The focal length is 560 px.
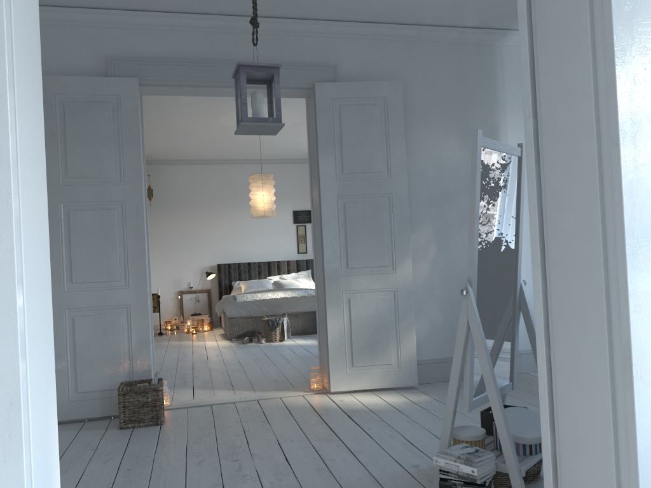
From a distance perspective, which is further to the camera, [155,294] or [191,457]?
[155,294]

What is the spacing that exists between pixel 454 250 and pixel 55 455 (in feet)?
12.2

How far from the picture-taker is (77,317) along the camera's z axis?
12.5ft

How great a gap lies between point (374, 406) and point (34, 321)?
297cm

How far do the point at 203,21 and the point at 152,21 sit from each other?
0.35 metres

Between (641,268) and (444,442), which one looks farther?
(444,442)

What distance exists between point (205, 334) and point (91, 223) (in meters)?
4.79

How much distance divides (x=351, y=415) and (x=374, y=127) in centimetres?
211

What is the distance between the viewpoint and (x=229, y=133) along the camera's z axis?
7714 millimetres

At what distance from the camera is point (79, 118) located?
12.6ft

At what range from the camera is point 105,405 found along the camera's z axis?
3.84m

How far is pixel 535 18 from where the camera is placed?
1584 millimetres

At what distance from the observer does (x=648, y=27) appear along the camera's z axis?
1308 mm

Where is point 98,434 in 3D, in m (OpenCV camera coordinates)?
(-1.40, 1.12, 3.48)

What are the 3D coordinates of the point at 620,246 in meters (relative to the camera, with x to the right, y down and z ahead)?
(0.69, -0.02, 1.31)

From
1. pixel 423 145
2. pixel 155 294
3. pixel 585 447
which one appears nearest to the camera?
pixel 585 447

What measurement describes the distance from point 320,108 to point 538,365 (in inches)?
119

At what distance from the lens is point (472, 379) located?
2292 millimetres

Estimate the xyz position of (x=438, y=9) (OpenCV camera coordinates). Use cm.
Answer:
(83, -181, 415)

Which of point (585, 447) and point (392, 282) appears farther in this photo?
point (392, 282)

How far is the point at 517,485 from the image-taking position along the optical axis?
2.12m

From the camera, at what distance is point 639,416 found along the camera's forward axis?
1291 mm

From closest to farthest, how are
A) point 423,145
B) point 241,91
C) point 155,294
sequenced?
point 241,91
point 423,145
point 155,294
